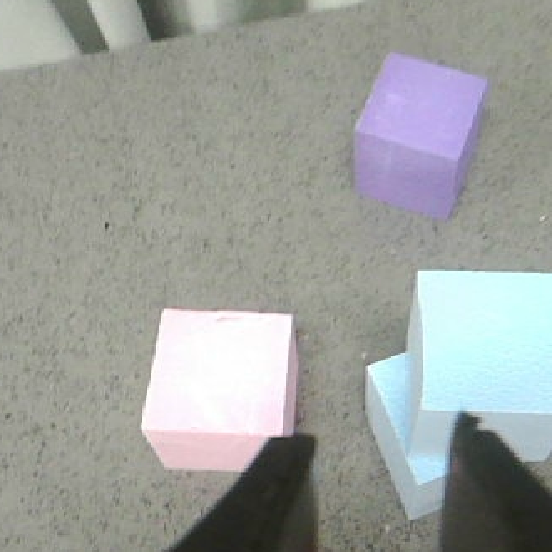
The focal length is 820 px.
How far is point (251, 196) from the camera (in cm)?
49.1
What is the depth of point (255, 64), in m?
0.541
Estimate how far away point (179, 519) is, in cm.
39.8
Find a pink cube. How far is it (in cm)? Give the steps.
Location: (223, 367)
Edge pixels: (216, 469), (223, 312)
Span in pixels = sqrt((223 - 216)^2 + (469 - 312)^2) = 157 px
Actual span: about 7.7 cm
Depth = focal length * actual span / span in pixels = 820 * 7.7 / 157 = 40.2 cm
